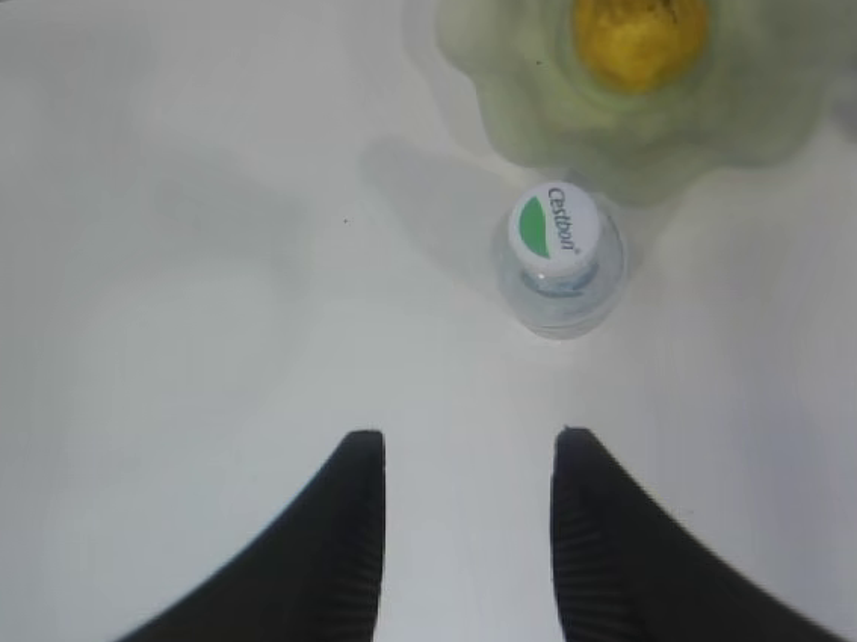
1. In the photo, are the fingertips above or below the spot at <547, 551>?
above
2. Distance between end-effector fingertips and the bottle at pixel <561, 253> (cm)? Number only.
14.1
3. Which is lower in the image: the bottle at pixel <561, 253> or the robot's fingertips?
the robot's fingertips
